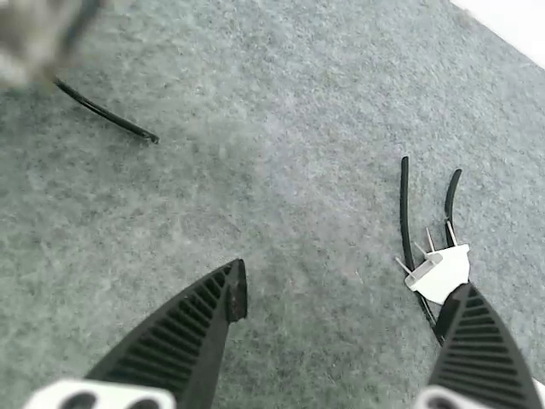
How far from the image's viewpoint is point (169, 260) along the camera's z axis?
163mm

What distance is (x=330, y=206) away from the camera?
205 millimetres

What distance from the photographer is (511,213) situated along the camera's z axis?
260mm

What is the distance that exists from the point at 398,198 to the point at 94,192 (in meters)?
0.162

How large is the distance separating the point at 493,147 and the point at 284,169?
172 mm

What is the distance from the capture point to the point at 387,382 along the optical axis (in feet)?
0.590

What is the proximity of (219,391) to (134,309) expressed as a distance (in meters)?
0.046

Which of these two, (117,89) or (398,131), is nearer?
(117,89)

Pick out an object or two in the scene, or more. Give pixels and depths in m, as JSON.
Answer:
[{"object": "white two-prong plug", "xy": [438, 272], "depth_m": 0.206}]

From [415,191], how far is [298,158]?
7.8 centimetres

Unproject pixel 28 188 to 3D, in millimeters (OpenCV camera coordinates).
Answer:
(-100, -7, 154)

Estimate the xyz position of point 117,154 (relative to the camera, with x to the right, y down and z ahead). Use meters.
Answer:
(-0.072, -0.023, 0.173)

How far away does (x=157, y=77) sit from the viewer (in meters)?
0.196

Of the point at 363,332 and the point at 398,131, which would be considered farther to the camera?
the point at 398,131

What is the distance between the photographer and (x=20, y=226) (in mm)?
148

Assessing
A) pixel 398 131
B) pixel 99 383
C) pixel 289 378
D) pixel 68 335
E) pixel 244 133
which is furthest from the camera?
pixel 398 131

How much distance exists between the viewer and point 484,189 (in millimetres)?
259

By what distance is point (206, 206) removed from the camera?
0.587ft
